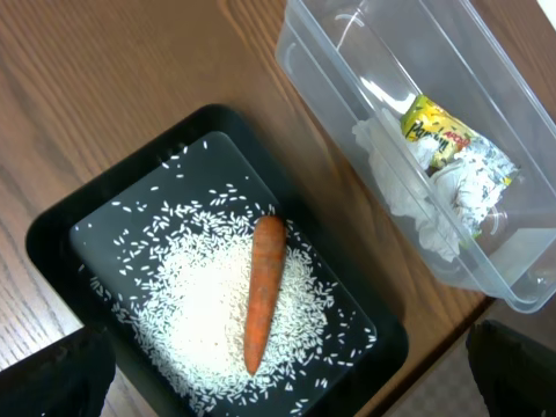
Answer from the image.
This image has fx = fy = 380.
Query: How close are the fingertips to the carrot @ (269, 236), distance-wise? Give it in m. Reply in plain English.
Result: I'd put it at 0.217 metres.
Query: how far forward along the approach axis is the black tray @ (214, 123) relative to the finger tips
Give it in m. Reply in plain English.
Result: About 0.256 metres along the axis.
Query: how far sideways is the black tray from the tool tip
Give it in m. Reply in plain English.
Result: Just about 0.064 metres left.
